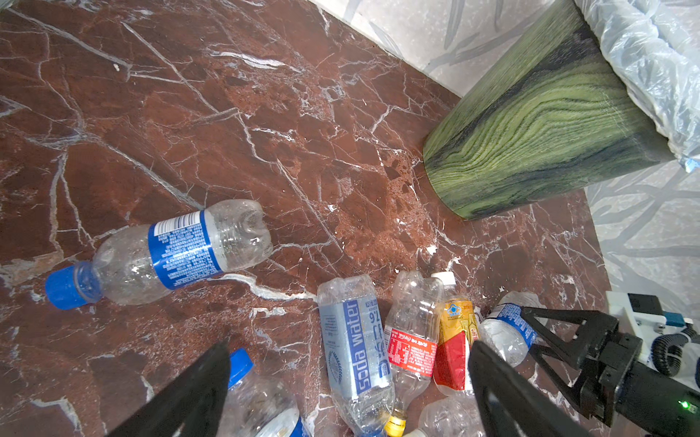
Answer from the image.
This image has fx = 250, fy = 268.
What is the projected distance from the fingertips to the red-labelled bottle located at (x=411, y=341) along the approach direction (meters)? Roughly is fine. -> Approx. 0.12 meters
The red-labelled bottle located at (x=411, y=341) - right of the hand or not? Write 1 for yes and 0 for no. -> 1
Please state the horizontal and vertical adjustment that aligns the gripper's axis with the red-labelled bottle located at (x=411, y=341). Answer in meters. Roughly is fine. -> 0.07 meters right, then 0.14 meters down
